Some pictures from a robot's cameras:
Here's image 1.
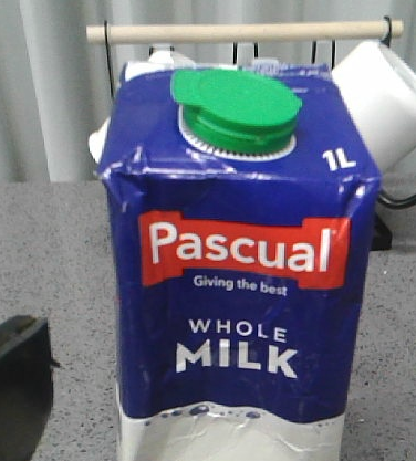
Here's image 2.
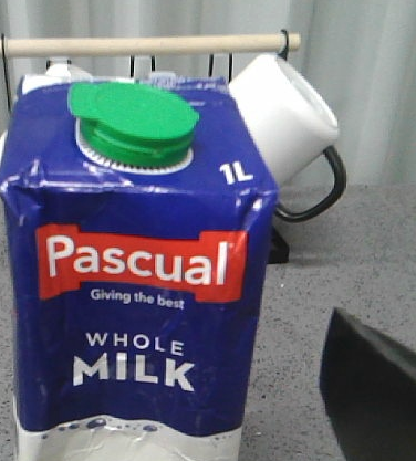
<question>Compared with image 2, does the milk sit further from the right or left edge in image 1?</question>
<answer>left</answer>
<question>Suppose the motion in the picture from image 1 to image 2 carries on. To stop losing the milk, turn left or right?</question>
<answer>left</answer>
